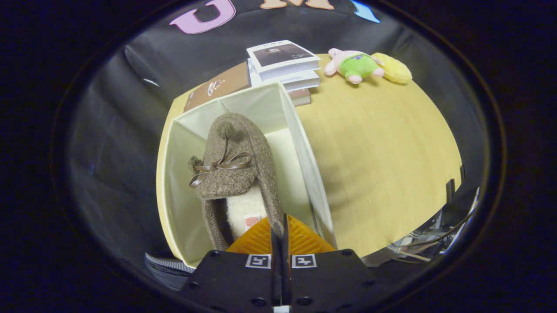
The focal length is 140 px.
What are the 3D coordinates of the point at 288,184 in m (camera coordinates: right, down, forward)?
(0.013, 0.053, 0.293)

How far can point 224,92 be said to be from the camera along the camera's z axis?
13.19 inches

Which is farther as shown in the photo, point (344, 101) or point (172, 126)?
point (344, 101)

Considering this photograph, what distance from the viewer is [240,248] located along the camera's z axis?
0.270 ft

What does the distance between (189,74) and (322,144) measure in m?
0.826

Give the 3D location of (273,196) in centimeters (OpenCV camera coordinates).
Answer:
(-0.8, 3.6, 12.6)

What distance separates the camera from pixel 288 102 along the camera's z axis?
0.526 ft

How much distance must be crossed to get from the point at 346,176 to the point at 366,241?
17.8cm

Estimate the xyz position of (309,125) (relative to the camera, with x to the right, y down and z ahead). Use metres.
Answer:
(0.066, -0.102, 0.337)

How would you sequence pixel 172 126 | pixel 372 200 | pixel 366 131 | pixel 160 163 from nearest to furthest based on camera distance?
pixel 172 126
pixel 372 200
pixel 366 131
pixel 160 163

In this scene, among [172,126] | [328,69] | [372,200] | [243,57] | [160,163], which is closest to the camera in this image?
[172,126]

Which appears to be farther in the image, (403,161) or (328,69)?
(328,69)

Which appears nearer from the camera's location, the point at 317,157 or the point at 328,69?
the point at 317,157

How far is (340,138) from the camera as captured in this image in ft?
1.022

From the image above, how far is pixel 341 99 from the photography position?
34.8 centimetres

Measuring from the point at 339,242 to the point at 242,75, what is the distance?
21.67 inches

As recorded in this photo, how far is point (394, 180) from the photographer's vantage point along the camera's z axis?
9.95 inches

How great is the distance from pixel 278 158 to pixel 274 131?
0.077m

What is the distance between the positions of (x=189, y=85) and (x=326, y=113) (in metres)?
0.801

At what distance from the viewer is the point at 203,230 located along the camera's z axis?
199 millimetres

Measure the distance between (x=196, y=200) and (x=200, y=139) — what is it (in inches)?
5.83

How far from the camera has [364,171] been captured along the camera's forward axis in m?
0.276

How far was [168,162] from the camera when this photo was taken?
0.175 metres
